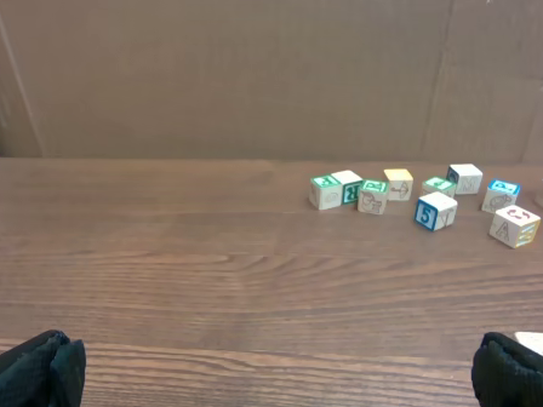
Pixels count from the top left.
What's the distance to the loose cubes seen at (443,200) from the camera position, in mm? That's 427 millimeters.
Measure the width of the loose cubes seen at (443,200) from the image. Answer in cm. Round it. I'd estimate 4 centimeters.
